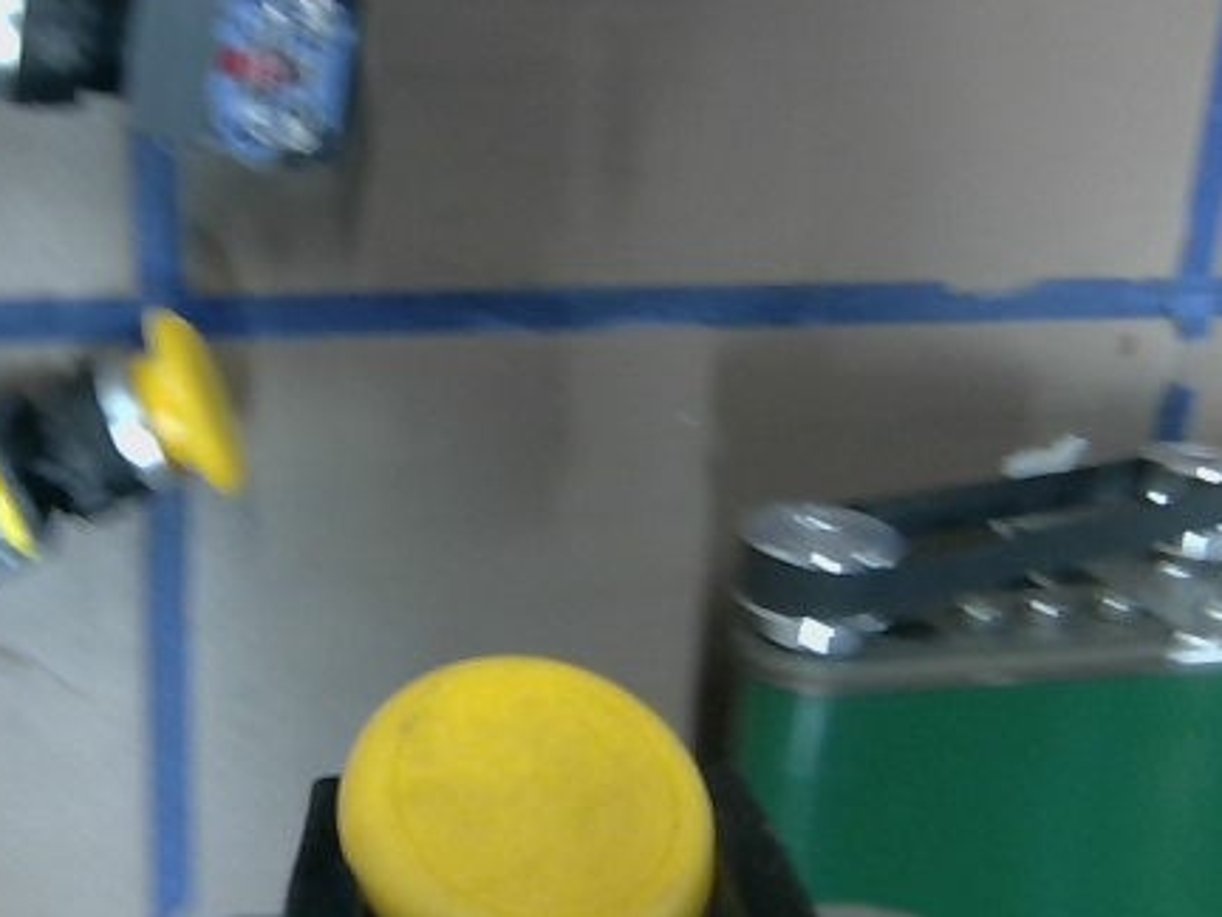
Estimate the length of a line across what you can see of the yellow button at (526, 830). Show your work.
True size ≈ 3.7 cm
Edge pixels: (340, 830), (714, 830)
Size in the image = 714 - 340 = 374 px
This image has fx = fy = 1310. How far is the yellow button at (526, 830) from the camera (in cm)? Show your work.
Distance = focal length · true size / size in the image = 1310 · 3.7 / 374 = 13.0 cm
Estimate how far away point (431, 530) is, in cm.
29.7
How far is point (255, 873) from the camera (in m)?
0.315
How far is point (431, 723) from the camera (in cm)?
13.8
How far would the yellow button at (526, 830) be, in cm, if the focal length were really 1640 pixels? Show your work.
Distance = focal length · true size / size in the image = 1640 · 3.7 / 374 = 16.2 cm
